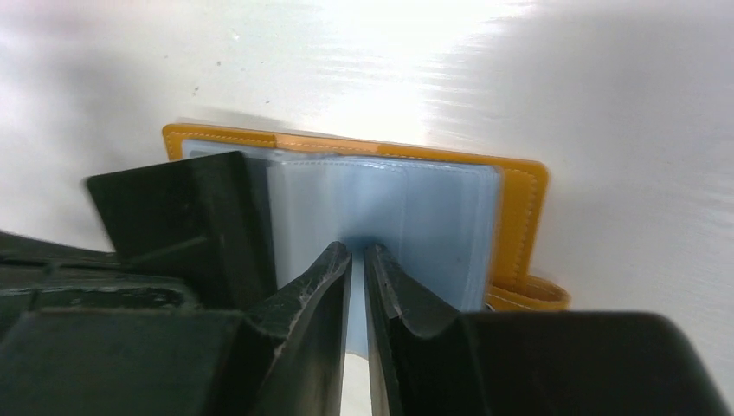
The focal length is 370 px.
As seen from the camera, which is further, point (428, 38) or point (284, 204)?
point (284, 204)

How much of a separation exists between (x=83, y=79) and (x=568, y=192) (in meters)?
0.226

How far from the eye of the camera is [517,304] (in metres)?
0.137

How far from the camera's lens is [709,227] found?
0.111 meters

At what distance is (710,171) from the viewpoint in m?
0.106

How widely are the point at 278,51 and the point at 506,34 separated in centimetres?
8.2

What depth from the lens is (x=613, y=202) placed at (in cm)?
11.8

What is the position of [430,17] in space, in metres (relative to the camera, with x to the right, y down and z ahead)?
(0.021, -0.060, 0.118)

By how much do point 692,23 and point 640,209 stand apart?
52 millimetres

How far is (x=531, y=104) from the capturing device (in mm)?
117

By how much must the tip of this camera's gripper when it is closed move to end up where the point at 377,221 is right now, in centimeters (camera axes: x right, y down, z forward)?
(0.8, -1.2, -0.5)

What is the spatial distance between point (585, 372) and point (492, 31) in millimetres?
109

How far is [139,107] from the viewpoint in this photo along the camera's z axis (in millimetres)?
179

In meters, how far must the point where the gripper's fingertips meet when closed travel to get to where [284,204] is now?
0.038

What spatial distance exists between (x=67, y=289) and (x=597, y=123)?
0.185 m

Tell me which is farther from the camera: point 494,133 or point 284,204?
point 284,204

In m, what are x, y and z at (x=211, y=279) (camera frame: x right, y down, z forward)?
(-0.063, 0.030, 0.155)

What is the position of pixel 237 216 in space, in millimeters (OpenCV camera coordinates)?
(-52, 4, 155)

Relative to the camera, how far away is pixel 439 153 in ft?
0.435

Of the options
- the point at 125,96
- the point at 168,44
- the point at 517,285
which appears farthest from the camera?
the point at 125,96

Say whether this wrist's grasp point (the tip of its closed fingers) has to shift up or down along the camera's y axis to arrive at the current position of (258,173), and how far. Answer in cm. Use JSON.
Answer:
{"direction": "up", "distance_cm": 3.2}

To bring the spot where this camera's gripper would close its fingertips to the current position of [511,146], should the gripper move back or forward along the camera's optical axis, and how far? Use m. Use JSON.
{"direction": "back", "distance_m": 0.026}

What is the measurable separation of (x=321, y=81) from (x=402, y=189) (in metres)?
0.051

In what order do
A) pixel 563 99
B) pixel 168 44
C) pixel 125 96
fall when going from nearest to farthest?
pixel 563 99 → pixel 168 44 → pixel 125 96

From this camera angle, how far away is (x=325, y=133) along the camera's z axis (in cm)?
14.7

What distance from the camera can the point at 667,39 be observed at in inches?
3.90
